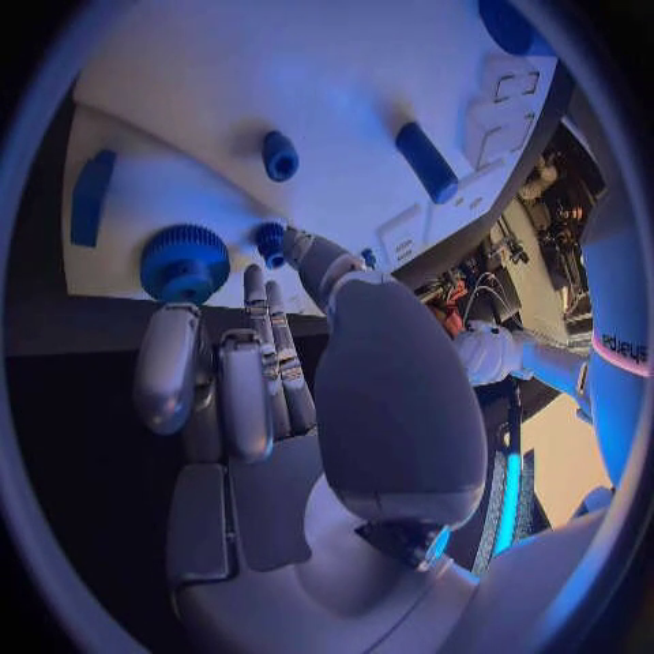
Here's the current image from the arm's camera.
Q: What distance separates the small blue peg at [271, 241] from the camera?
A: 0.112 m
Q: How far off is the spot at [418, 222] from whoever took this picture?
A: 0.182 m
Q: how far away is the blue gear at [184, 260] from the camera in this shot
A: 0.088 m
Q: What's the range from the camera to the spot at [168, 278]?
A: 0.084 m
